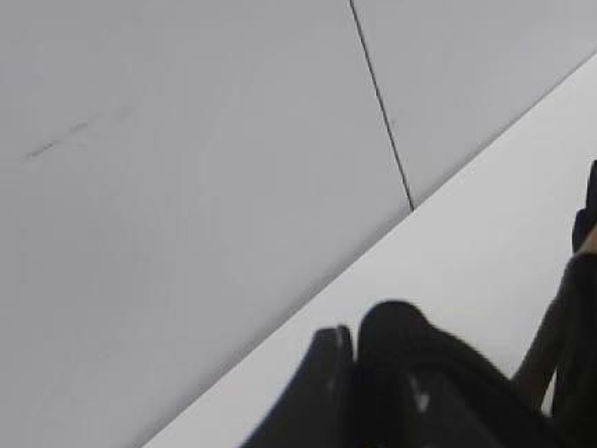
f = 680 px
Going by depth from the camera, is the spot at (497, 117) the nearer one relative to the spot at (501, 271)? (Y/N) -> N
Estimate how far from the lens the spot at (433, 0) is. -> 56.6cm
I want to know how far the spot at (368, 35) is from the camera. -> 53.6cm
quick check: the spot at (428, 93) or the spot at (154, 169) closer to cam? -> the spot at (154, 169)
